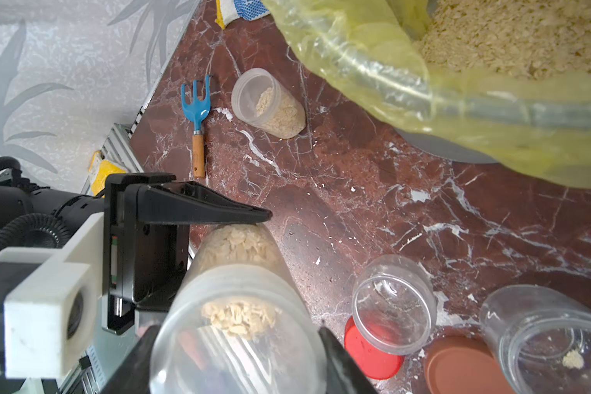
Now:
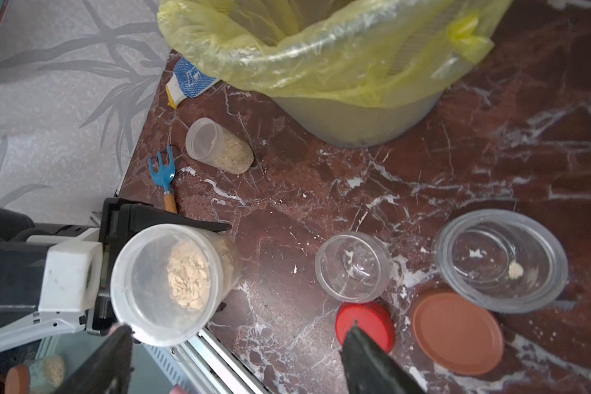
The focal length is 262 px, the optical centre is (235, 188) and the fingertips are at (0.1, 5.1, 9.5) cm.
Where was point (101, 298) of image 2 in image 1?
[113, 296]
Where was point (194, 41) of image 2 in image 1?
[304, 13]
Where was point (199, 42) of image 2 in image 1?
[314, 17]
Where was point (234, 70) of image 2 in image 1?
[356, 85]
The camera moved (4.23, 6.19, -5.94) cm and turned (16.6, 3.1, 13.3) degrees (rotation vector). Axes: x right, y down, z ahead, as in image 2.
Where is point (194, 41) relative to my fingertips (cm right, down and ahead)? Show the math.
Match in image 1: (304, 13)
Lens distortion: small
Corrected for the turn = (304, 13) rotated by (-16.6, -3.1, -13.3) degrees = (253, 100)
Shift in x = 253 − 194 = 59 px
Pixels from centre = 253 − 235 = 18 px
Depth = (focal length × move right − pixels from centre × move ahead) / shift = (262 × 4.23 − 18 × (-5.94)) / 59 = (1108.26 − (-106.92)) / 59 = 1215.18 / 59 = 20.6 cm
Right of the camera ≈ -3.2 cm
Down from the camera ≈ -10.8 cm
From the fingertips = (right, down, depth) − fingertips = (-3.2, -10.8, 20.6) − (0.1, 5.1, 9.5) = (-3.3, -15.9, 11.1) cm
Between the fingers? no
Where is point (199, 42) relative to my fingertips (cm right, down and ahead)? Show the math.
Match in image 1: (314, 17)
Lens distortion: small
Corrected for the turn = (314, 17) rotated by (-16.6, -3.1, -13.3) degrees = (262, 101)
Shift in x = 262 − 199 = 63 px
Pixels from centre = 262 − 235 = 27 px
Depth = (focal length × move right − pixels from centre × move ahead) / shift = (262 × 4.23 − 27 × (-5.94)) / 63 = (1108.26 − (-160.38)) / 63 = 1268.64 / 63 = 20.1 cm
Right of the camera ≈ -2.8 cm
Down from the camera ≈ -10.5 cm
From the fingertips = (right, down, depth) − fingertips = (-2.8, -10.5, 20.1) − (0.1, 5.1, 9.5) = (-2.9, -15.6, 10.6) cm
Between the fingers? no
